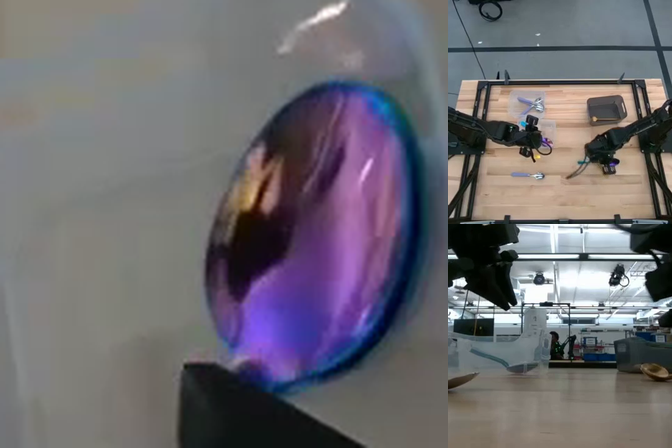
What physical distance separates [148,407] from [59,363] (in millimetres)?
29

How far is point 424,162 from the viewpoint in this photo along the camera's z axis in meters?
0.22

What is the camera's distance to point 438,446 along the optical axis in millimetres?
213

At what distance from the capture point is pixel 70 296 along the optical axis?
24.7 cm

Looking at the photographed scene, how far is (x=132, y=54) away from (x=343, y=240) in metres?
0.09

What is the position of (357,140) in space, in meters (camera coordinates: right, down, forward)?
(0.026, -0.017, 0.200)

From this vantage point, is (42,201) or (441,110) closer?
(441,110)

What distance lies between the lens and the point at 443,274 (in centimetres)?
21.7

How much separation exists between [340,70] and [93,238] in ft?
0.25

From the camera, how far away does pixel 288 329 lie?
205 mm

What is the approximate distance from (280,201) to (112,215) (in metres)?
0.06

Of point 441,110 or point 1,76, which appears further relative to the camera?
point 1,76

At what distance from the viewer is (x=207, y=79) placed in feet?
0.79

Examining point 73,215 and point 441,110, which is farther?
point 73,215

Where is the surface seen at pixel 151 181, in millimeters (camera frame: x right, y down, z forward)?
(-20, -11, 243)

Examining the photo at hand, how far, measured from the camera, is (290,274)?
204mm

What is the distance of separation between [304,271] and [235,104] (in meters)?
0.06

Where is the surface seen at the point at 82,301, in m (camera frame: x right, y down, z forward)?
(-0.039, 0.021, 0.246)

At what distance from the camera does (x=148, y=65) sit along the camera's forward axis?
0.809 feet

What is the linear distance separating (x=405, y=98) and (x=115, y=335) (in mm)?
92

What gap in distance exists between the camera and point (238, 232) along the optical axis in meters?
0.21
